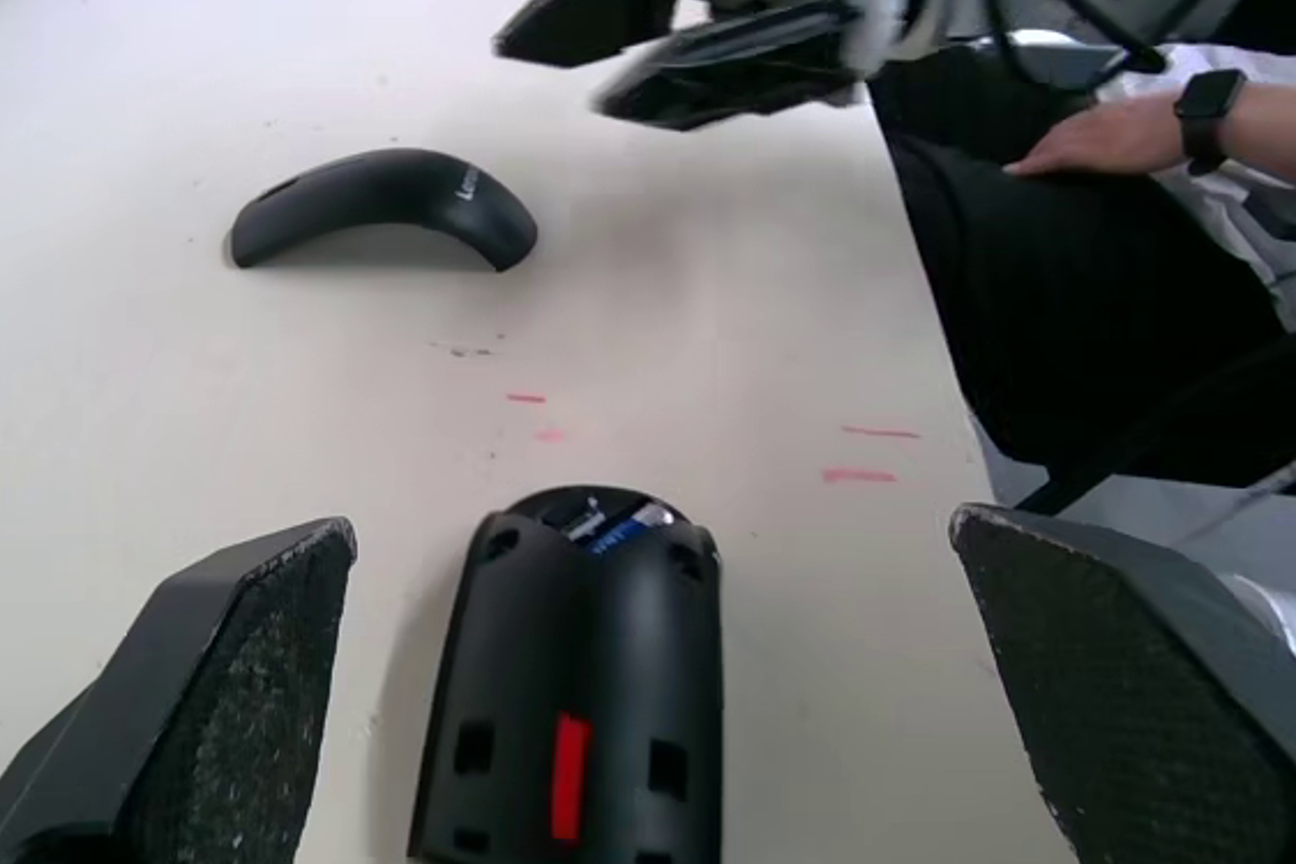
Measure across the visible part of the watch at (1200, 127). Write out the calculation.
True size ≈ 8.1 cm
Opposite edges: (1189, 173), (1215, 73)
Apparent size = √((1215 - 1189)² + (173 - 73)²) = 103 px
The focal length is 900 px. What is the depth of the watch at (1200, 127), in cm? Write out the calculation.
Distance = focal length × true size / apparent size = 900 × 8.1 / 103 = 70.8 cm
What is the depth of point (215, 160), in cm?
39.9
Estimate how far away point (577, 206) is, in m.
0.367
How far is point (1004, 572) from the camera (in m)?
0.092
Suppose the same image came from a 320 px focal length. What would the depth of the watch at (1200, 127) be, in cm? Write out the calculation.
Distance = focal length × true size / apparent size = 320 × 8.1 / 103 = 25.2 cm
